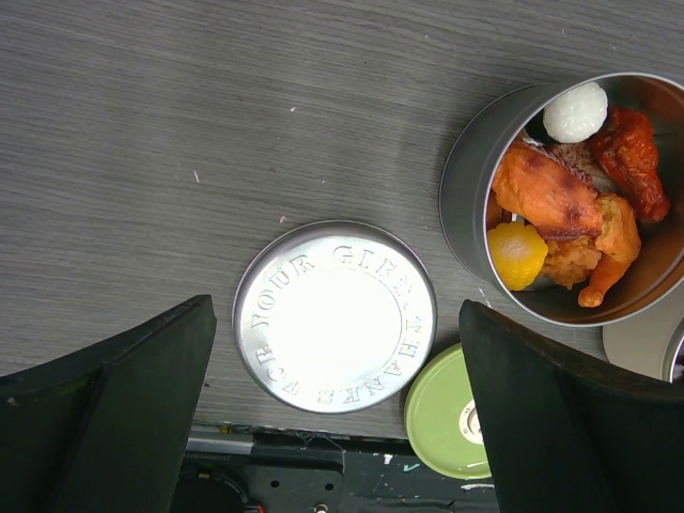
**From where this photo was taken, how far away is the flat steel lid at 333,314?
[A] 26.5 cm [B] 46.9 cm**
A

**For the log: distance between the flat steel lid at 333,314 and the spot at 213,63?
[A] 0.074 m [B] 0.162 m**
B

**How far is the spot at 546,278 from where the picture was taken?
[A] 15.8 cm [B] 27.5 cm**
B

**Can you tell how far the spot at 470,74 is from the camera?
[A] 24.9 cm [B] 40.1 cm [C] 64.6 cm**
A

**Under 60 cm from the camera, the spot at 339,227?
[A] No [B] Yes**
B

